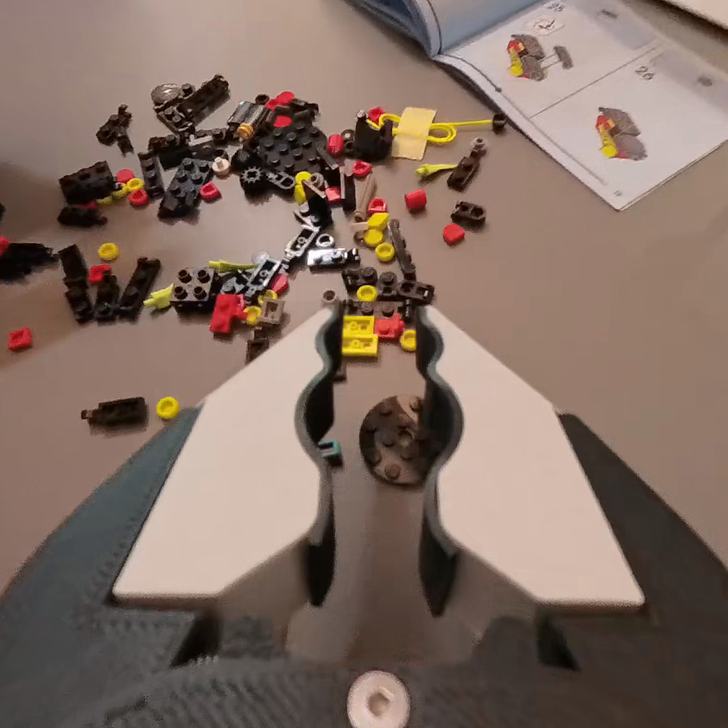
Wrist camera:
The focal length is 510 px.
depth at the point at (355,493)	17cm.
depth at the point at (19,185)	25cm.
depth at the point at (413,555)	16cm.
